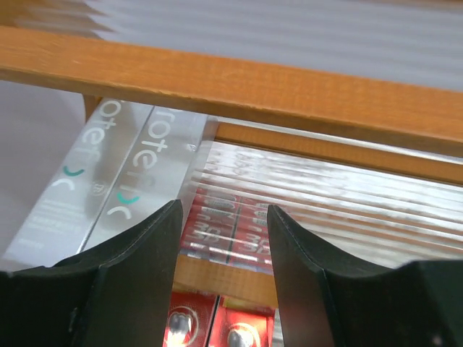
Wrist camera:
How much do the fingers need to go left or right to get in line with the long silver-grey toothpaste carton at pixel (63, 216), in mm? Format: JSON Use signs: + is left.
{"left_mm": 99}

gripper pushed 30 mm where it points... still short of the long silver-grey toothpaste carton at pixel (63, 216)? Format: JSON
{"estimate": false}

